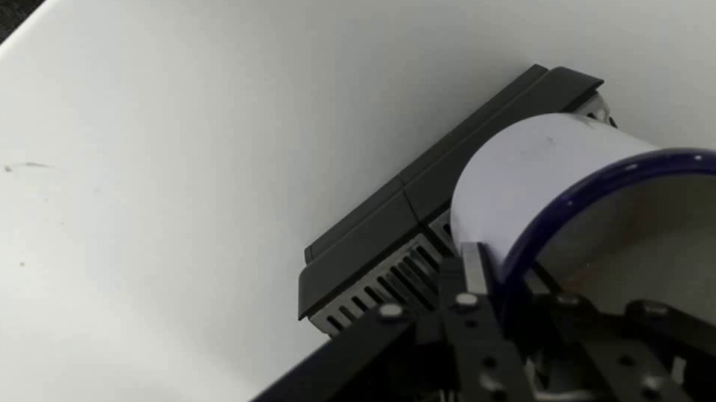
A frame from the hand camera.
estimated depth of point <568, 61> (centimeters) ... 27
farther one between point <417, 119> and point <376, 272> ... point <417, 119>
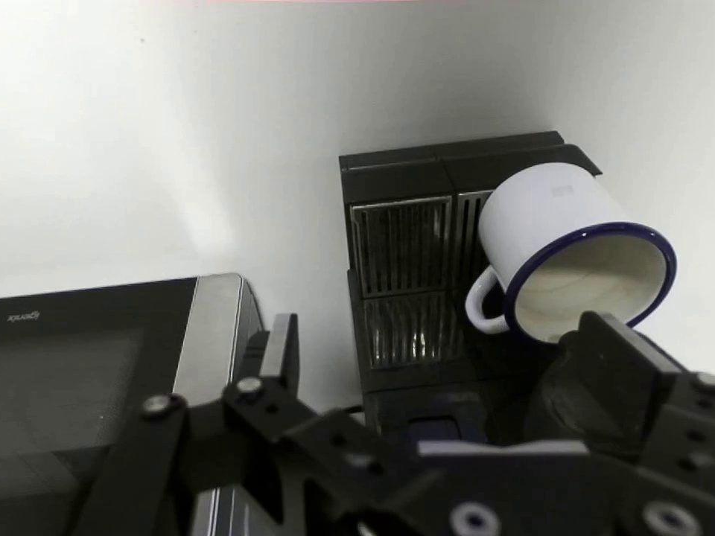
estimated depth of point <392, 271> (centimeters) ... 37
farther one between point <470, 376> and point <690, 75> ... point <690, 75>
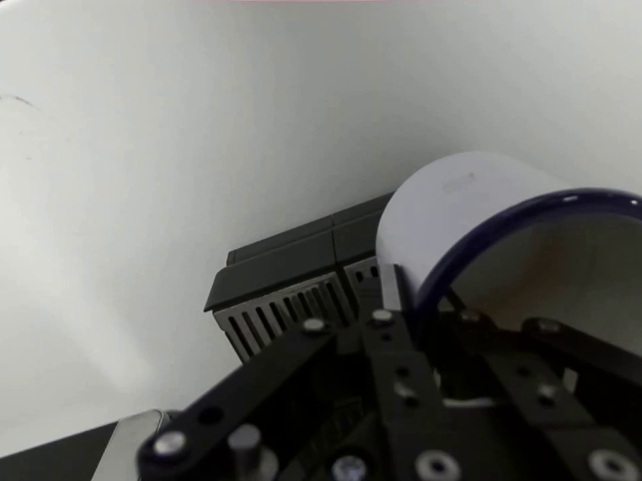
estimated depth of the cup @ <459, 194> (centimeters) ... 16
